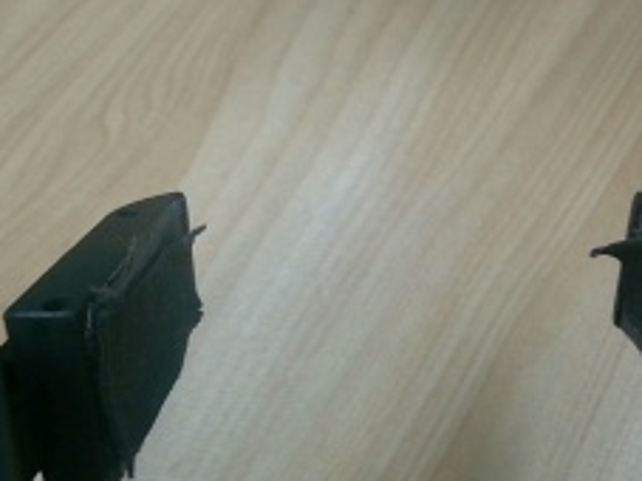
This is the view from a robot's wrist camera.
Of the table at 400,72 and the point at 312,434, the shallower in depth is the point at 312,434.
The camera is separated from the point at 502,422 by 0.14 metres.
Relative to the camera, the point at 405,114 sits at a depth of 0.19 metres.
From the lens, the point at 595,55 is about 0.19 metres away.
Relative to the camera, the point at 287,108 sits at a depth of 0.20 metres.
The segment joining the point at 312,434 and the table at 400,72 has a length of 0.12 metres.
Seen from the camera, the point at 199,72 lies at a depth of 0.21 metres.
